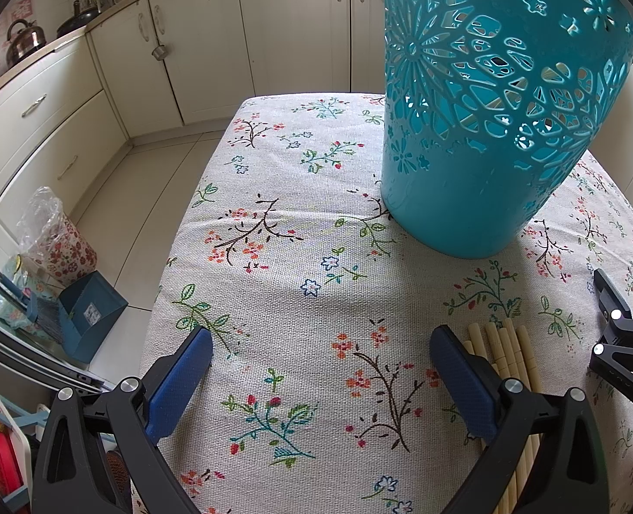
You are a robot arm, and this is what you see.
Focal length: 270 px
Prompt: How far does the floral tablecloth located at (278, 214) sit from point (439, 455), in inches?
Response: I get 6.4 inches.

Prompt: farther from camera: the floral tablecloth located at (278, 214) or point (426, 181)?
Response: The floral tablecloth located at (278, 214) is the more distant one.

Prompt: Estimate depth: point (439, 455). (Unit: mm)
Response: About 86 millimetres.

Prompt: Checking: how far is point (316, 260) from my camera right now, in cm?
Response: Roughly 14.8 centimetres.

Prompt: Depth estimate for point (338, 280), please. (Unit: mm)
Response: Its depth is about 140 millimetres.

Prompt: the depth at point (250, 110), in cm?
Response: Approximately 25.6 centimetres.

